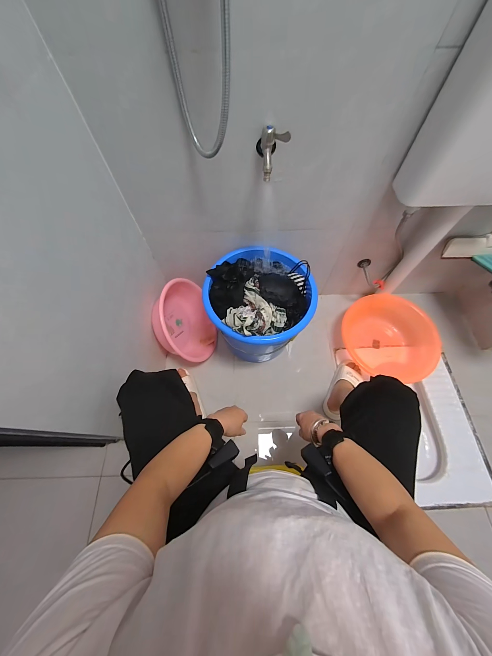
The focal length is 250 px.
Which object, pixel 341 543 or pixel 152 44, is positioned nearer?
pixel 341 543

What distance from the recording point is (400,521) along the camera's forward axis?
0.315 m

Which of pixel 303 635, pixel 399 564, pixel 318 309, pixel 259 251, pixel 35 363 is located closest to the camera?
pixel 303 635

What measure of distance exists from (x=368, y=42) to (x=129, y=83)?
440 mm

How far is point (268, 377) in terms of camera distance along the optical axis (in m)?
0.983

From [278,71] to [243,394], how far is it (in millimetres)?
863

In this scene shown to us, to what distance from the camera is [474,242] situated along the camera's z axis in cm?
80.5

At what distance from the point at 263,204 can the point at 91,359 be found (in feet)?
1.884

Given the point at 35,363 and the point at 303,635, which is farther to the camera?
the point at 35,363

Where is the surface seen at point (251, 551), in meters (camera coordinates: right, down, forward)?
(0.005, 0.192, 0.214)

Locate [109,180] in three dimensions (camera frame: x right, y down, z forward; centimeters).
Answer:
(-32.2, -35.1, 58.5)

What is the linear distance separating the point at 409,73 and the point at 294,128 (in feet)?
0.709

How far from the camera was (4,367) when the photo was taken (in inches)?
12.91

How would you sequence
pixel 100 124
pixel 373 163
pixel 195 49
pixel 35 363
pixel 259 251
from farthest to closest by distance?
pixel 259 251
pixel 373 163
pixel 100 124
pixel 195 49
pixel 35 363

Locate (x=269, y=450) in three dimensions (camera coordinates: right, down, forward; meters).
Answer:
(0.109, 0.559, 1.137)

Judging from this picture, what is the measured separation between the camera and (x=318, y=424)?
529 millimetres

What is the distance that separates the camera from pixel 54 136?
423 mm

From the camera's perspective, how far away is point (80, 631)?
160mm

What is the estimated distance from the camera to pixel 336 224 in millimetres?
784

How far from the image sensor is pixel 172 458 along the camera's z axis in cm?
38.5

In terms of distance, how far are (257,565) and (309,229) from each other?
81.0 centimetres

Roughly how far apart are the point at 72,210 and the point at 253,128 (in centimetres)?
41.1
